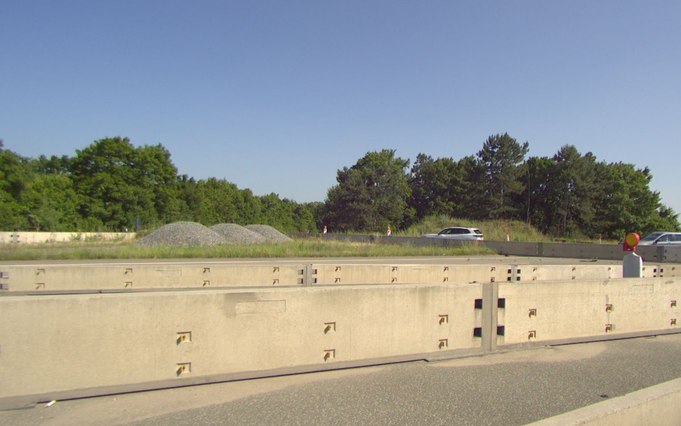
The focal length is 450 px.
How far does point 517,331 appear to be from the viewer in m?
5.94

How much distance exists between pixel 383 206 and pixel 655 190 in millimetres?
33343

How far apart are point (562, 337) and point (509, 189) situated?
51141 millimetres

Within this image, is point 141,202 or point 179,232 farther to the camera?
point 141,202

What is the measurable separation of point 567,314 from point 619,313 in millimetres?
1110

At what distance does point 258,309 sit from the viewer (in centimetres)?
451

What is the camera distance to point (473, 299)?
5805mm

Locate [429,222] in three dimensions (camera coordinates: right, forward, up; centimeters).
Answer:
(848, 4282, -87)

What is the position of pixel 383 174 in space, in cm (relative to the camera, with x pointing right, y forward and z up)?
(532, 5577, 448)

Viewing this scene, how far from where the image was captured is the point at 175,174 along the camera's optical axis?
183ft

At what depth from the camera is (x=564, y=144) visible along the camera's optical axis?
2004 inches

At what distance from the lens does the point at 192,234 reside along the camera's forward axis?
75.9 ft

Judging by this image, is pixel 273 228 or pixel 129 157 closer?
pixel 273 228

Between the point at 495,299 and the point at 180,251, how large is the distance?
1556 centimetres

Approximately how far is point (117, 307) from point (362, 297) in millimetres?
2451

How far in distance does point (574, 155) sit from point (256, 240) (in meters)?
39.2

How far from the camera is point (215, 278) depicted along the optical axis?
9540 millimetres

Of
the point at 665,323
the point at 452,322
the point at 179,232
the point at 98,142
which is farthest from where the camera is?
the point at 98,142

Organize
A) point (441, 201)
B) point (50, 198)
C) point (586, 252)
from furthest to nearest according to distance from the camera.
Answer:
point (441, 201) → point (50, 198) → point (586, 252)

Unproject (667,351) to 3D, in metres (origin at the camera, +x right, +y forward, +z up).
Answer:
(4.22, 5.77, -1.72)

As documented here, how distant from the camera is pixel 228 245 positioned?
19.9 meters

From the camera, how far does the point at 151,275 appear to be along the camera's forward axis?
357 inches

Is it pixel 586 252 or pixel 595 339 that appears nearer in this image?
pixel 595 339
